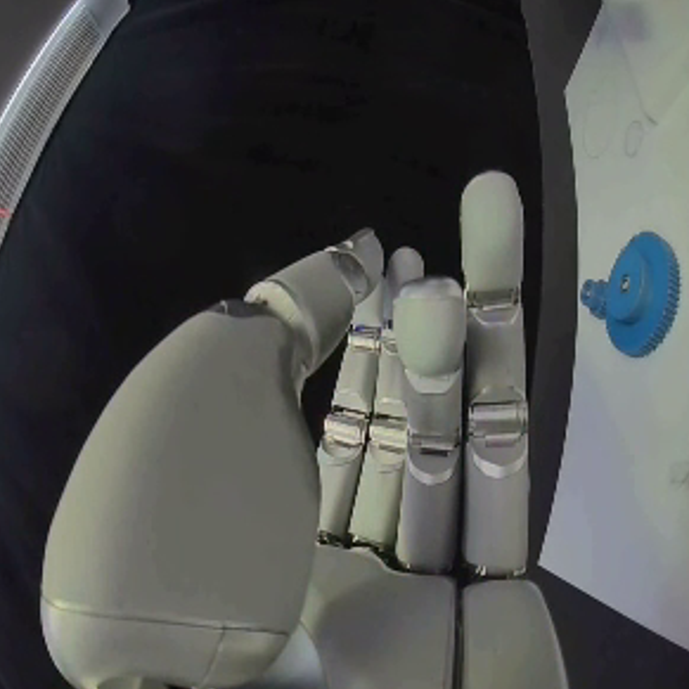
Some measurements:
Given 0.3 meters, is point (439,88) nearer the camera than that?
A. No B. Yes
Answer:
A.
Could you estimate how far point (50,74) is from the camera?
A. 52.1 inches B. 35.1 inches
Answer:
B.
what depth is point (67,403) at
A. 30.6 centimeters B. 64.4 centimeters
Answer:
B.
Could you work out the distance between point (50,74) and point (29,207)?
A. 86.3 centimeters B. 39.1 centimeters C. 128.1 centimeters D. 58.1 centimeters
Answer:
D.
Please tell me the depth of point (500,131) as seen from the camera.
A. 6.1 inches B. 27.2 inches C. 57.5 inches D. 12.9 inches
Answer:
B.
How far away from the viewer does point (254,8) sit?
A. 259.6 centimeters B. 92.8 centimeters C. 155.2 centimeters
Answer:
B.
